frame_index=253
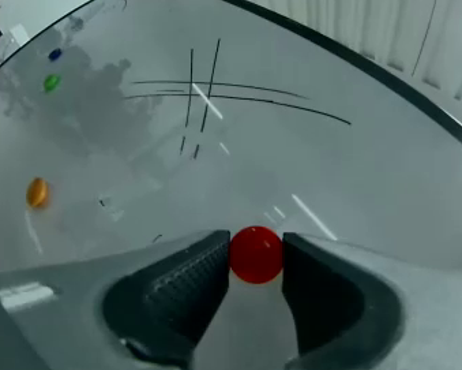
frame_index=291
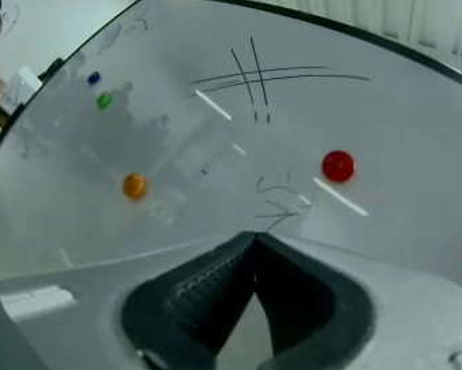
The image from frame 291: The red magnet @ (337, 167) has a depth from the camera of 17.3 cm.
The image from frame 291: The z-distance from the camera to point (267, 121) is 21.2 cm.
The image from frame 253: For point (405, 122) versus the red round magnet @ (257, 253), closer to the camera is the red round magnet @ (257, 253).
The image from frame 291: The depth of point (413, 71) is 16.6 cm.
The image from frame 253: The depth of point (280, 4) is 138.5 cm.
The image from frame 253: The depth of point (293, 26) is 20.4 cm.
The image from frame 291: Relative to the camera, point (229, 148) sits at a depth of 21.8 cm.
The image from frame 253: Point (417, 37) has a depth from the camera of 72.8 cm.
